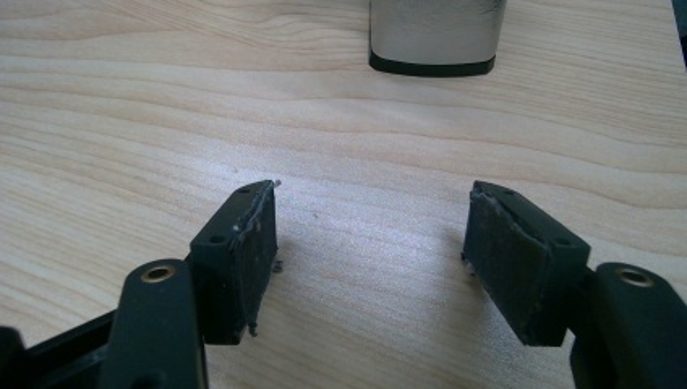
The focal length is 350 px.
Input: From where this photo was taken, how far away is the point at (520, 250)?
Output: 2.8 in.
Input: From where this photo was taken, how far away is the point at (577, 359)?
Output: 2.5 in.
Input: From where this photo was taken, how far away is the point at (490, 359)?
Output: 3.7 in.
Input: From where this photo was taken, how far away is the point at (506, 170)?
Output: 4.9 in.
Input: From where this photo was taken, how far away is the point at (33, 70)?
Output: 5.9 in.
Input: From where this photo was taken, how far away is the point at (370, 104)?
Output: 5.5 in.
